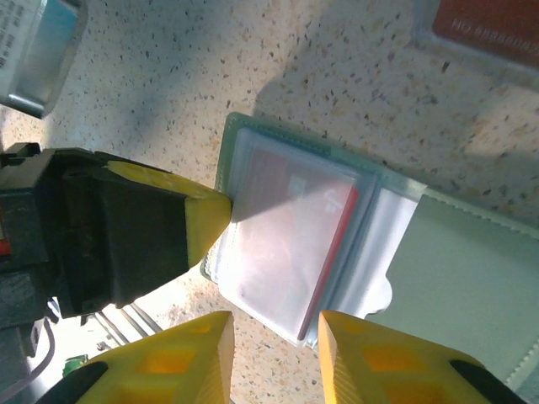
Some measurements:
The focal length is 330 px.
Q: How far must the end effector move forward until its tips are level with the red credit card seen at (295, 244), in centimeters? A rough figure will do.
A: around 6 centimeters
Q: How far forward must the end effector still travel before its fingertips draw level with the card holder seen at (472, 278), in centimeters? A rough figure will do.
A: around 3 centimeters
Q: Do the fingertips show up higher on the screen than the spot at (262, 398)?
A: yes
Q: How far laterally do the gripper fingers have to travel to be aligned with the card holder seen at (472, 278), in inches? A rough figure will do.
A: right by 3 inches
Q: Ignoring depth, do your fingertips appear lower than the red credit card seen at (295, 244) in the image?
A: yes
